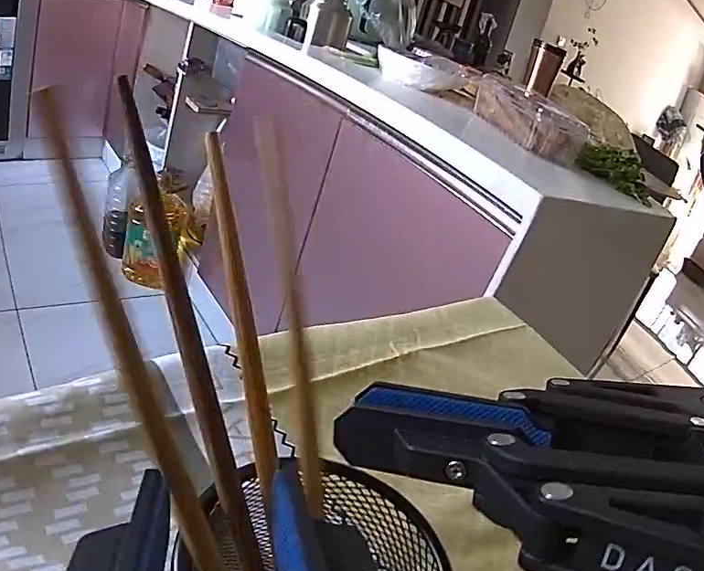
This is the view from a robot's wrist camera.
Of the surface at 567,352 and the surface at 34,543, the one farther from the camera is the surface at 567,352.
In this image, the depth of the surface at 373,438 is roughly 16 cm.
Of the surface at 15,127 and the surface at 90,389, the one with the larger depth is the surface at 15,127.
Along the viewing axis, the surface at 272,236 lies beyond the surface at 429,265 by 31 cm.
